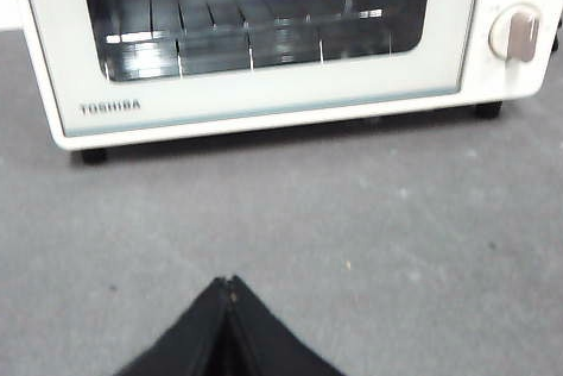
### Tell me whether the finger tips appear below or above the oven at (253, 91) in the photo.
The finger tips appear below the oven at (253, 91) in the photo.

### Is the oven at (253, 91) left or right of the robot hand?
Going by the photo, right.

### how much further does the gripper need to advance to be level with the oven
Roughly 28 centimeters ahead of the tips.

